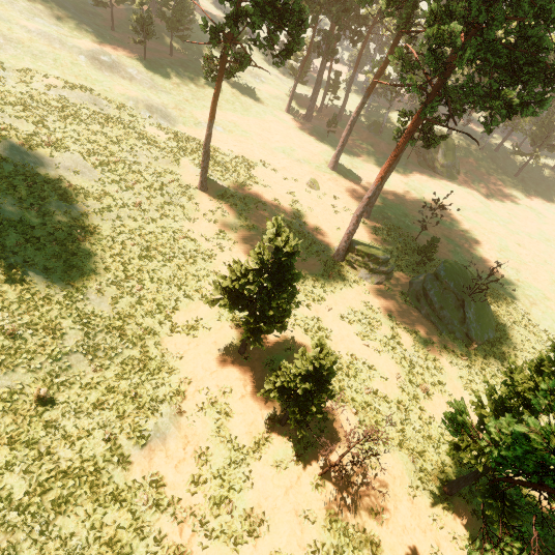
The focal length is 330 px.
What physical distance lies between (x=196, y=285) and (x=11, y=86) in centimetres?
2317

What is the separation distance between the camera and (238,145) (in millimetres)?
38736

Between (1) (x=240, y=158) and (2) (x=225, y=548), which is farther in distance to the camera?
(1) (x=240, y=158)

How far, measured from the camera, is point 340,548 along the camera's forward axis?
1307 centimetres

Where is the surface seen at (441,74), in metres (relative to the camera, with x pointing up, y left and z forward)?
(11.47, -9.24, 18.76)

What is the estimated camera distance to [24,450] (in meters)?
12.3

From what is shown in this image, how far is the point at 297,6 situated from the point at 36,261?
21262 millimetres

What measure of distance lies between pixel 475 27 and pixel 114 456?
28.7 meters

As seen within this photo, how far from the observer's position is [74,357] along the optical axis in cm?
1566

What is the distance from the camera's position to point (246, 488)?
46.0 feet

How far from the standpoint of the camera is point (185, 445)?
14.7m

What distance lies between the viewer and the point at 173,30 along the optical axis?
43.4 metres

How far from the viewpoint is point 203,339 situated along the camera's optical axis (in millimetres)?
19786

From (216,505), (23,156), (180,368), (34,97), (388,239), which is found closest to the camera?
(216,505)

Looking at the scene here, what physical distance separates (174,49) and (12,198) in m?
40.1

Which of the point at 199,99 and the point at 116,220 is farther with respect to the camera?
the point at 199,99

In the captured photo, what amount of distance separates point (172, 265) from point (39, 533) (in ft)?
49.2

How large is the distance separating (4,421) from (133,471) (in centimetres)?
532

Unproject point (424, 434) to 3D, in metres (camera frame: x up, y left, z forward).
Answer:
(-9.05, -8.45, 19.21)

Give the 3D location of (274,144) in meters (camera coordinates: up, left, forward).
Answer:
(16.78, 0.34, 41.78)

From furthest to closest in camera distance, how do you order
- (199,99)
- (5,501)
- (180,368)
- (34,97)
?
1. (199,99)
2. (34,97)
3. (180,368)
4. (5,501)

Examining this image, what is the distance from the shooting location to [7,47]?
2909 cm
